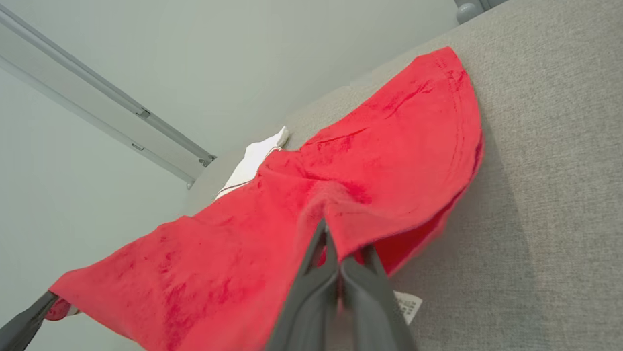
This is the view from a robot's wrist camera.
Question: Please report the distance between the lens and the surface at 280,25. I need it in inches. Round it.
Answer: 30 inches

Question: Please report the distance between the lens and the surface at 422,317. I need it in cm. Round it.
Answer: 19 centimetres

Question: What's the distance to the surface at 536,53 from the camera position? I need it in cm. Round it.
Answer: 24 centimetres

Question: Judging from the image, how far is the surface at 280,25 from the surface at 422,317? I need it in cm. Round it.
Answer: 71 centimetres

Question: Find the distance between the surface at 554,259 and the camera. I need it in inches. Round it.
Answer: 6 inches

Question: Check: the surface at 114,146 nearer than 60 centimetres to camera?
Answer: no

